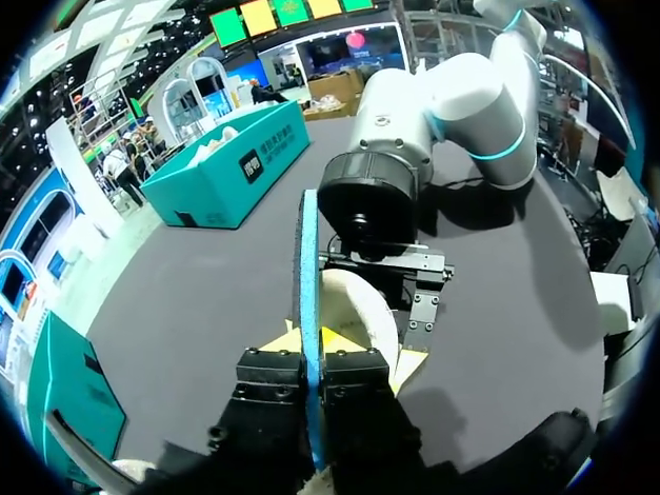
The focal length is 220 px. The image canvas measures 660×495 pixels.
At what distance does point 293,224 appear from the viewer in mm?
354

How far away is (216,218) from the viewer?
0.376 meters

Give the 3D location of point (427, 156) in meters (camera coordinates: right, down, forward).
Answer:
(0.095, -0.088, 0.188)

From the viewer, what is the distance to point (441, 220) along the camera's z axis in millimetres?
288

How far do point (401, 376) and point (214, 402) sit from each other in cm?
20.1

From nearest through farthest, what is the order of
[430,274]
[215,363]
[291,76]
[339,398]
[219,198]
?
[339,398] < [430,274] < [215,363] < [219,198] < [291,76]

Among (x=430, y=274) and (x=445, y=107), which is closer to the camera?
(x=430, y=274)

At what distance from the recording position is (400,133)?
0.603 feet

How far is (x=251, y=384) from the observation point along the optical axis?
0.068 meters

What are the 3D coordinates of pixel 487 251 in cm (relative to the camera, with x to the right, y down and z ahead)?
(20.4, 0.5, 23.5)

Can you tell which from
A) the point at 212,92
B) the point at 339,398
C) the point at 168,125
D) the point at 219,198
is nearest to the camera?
the point at 339,398

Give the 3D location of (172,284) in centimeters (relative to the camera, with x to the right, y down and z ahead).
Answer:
(-28.2, 6.7, 32.3)

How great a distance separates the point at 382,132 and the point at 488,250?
0.648 feet

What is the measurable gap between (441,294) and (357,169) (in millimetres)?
169

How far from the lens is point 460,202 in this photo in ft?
0.997

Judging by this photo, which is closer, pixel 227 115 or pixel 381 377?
pixel 381 377

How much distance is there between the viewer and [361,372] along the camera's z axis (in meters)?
0.077

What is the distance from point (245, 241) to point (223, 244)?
0.161ft

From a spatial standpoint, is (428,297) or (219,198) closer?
(428,297)

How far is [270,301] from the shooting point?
10.29 inches

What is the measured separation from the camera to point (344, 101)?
2.400 metres

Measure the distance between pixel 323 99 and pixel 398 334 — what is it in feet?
9.253

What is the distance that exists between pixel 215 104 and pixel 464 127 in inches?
249.06
